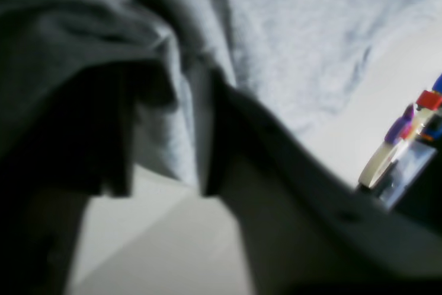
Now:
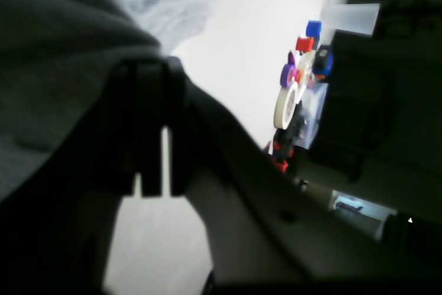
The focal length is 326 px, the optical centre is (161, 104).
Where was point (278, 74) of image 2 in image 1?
[387, 127]
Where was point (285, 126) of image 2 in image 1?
[370, 185]
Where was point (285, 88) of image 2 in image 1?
[389, 145]
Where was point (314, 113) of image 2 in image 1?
[407, 179]
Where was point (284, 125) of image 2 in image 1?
[370, 183]
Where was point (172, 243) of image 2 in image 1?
[221, 284]
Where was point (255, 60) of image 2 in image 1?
[378, 110]
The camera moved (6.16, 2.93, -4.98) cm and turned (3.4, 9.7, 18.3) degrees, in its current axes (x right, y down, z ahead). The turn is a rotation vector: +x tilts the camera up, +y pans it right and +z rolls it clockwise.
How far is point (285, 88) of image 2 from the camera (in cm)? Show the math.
Same point in image 1: (389, 145)
Lens distortion: small
Corrected for the turn = (389, 145) rotated by (-3.4, -9.7, -18.3) degrees = (320, 101)
Disparity in x = 320 − 285 = 35 px
Pixels from centre = 320 − 161 = 159 px
Depth = (focal length × move right − pixels from centre × move ahead) ÷ disparity = (326 × 6.16 − 159 × (-4.98)) ÷ 35 = (2008.16 − (-791.82)) ÷ 35 = 2799.98 ÷ 35 = 80.0 cm
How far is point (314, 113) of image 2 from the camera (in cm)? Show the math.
Same point in image 1: (407, 179)
Lens distortion: small
Corrected for the turn = (407, 179) rotated by (-3.4, -9.7, -18.3) degrees = (344, 125)
Disparity in x = 344 − 314 = 30 px
Pixels from centre = 344 − 161 = 183 px
Depth = (focal length × move right − pixels from centre × move ahead) ÷ disparity = (326 × 6.16 − 183 × (-4.98)) ÷ 30 = (2008.16 − (-911.34)) ÷ 30 = 2919.5 ÷ 30 = 97.3 cm
